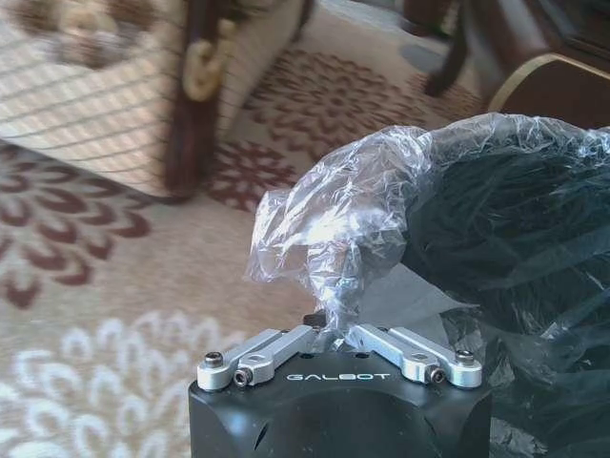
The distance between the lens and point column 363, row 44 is 1387 millimeters.
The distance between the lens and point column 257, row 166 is 819 millimeters.
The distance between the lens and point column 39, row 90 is 510 millimeters.
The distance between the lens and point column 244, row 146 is 849 millimeters.
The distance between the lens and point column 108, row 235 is 618 millimeters.
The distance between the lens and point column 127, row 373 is 494 millimeters.
